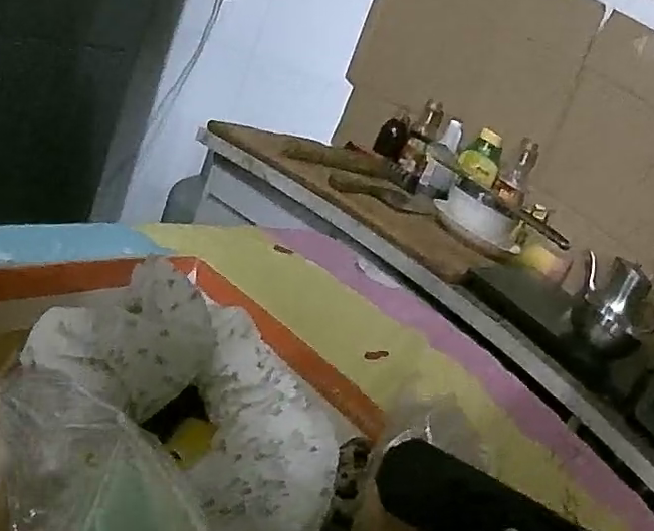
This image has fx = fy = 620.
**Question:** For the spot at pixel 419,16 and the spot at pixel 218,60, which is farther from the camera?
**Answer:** the spot at pixel 218,60

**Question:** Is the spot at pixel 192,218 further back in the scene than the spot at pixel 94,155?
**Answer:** no

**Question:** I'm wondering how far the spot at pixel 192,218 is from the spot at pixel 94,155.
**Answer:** ~0.89 m

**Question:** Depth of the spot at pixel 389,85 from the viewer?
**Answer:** ~1.58 m

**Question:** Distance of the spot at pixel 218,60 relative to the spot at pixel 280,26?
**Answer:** ~0.26 m

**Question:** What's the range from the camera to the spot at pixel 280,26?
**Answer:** ~1.78 m

